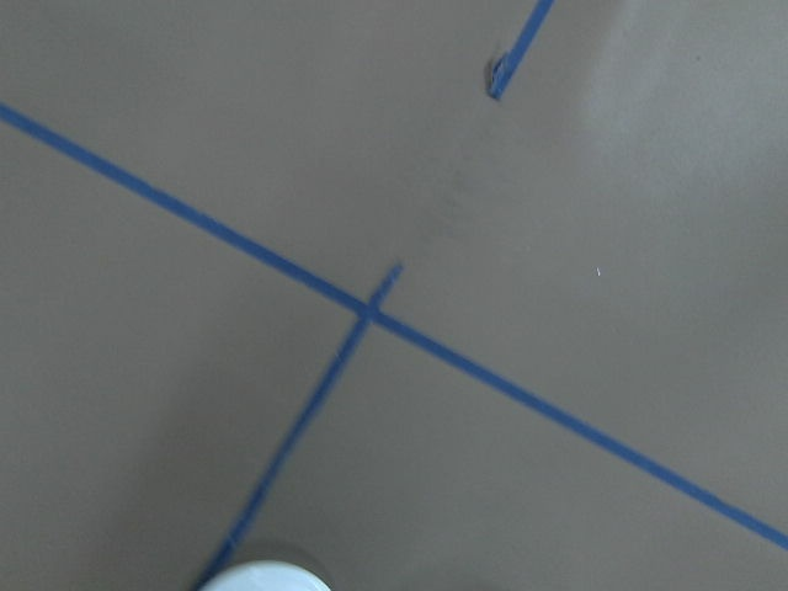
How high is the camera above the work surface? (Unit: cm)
39.5

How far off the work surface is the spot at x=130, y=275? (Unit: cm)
0.0

